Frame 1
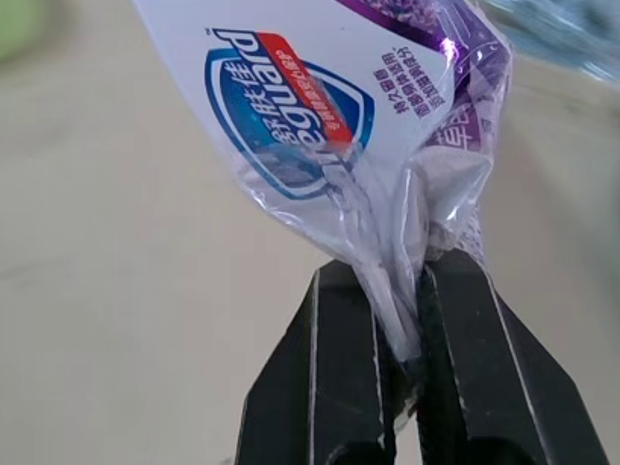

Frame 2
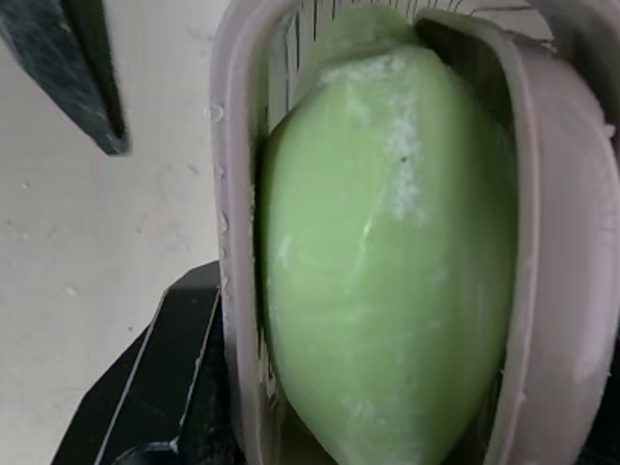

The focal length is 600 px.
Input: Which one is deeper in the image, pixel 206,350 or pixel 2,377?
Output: pixel 2,377
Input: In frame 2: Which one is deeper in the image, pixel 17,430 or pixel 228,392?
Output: pixel 17,430
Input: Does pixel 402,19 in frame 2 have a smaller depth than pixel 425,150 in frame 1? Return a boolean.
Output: true
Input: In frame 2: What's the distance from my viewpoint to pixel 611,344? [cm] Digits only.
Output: 5.7
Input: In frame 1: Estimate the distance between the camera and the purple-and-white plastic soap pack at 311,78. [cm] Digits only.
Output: 11.4
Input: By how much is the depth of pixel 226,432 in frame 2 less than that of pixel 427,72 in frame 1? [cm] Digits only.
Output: 4.8
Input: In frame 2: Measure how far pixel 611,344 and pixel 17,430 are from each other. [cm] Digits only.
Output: 14.4
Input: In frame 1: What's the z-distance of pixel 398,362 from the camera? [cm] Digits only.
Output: 7.3
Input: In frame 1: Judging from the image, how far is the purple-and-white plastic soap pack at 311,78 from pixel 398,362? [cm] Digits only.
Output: 6.2
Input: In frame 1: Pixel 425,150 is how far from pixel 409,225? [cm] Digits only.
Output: 2.0
